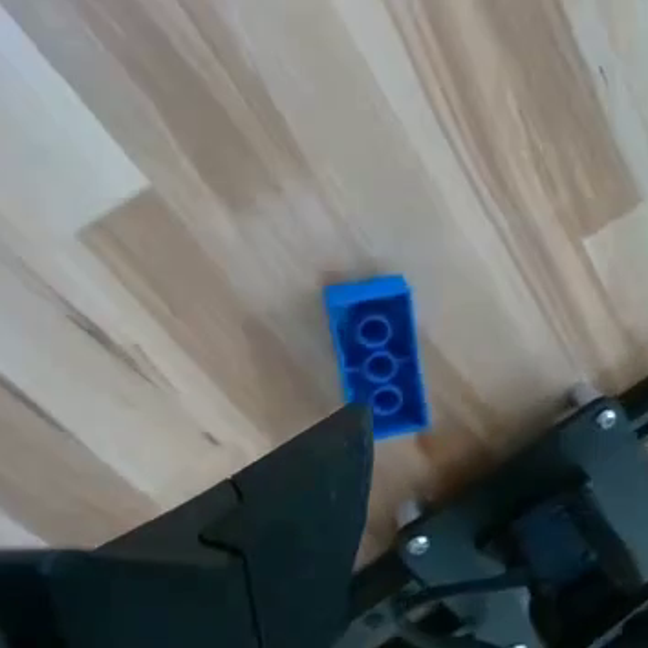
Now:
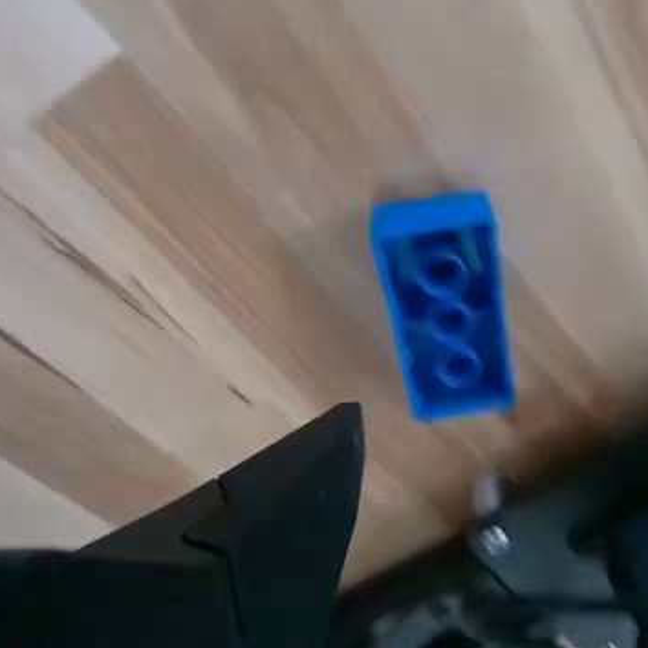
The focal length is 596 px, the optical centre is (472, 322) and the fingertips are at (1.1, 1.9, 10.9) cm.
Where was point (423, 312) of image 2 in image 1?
[361, 361]
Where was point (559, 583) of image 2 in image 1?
[468, 575]
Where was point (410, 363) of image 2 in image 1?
[351, 399]
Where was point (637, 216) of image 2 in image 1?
[507, 290]
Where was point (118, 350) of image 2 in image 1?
[115, 405]
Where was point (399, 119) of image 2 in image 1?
[343, 227]
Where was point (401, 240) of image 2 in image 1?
[346, 308]
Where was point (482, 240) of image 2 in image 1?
[402, 307]
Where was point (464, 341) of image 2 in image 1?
[390, 381]
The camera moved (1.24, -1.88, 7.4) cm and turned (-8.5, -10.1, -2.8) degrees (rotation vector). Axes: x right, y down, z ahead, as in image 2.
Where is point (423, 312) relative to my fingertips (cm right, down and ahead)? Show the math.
In image 1: (361, 361)
Lens distortion: small
With the camera's turn undone = (361, 361) rotated by (8.5, 10.1, 2.8) degrees = (468, 269)
Parallax in x = 468 − 423 = 45 px
Pixels from centre = 468 − 472 = -4 px
Depth = (focal length × move right − pixels from centre × move ahead) / parallax = (596 × 1.24 − (-4) × 7.4) / 45 = (739.04 − (-29.6)) / 45 = 768.64 / 45 = 17.1 cm
Right of the camera = (x − centre x) × depth / focal length = (423 − 472) × 17.1 / 596 = -1.4 cm
Down from the camera = (y − centre y) × depth / focal length = (312 − 322) × 17.1 / 596 = -0.3 cm
Offset = (right, down, depth) − fingertips = (-1.4, -0.3, 17.1) − (1.1, 1.9, 10.9) = (-2.5, -2.2, 6.2) cm
Between the fingers? no
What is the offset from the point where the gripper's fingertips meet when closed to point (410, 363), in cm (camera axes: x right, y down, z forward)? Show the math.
In image 1: (351, 399)
Lens distortion: small
With the camera's turn undone = (351, 399) rotated by (8.5, 10.1, 2.8) degrees = (457, 306)
Parallax in y = 306 − 363 = -57 px
Pixels from centre = 306 − 322 = -16 px
Depth = (focal length × move down − pixels from centre × move ahead) / parallax = (596 × (-1.88) − (-16) × 7.4) / (-57) = (-1120.48 − (-118.4)) / (-57) = -1002.08 / (-57) = 17.6 cm
Right of the camera = (x − centre x) × depth / focal length = (410 − 472) × 17.6 / 596 = -1.8 cm
Down from the camera = (y − centre y) × depth / focal length = (363 − 322) × 17.6 / 596 = 1.2 cm
Offset = (right, down, depth) − fingertips = (-1.8, 1.2, 17.6) − (1.1, 1.9, 10.9) = (-2.9, -0.7, 6.7) cm
Between the fingers? no
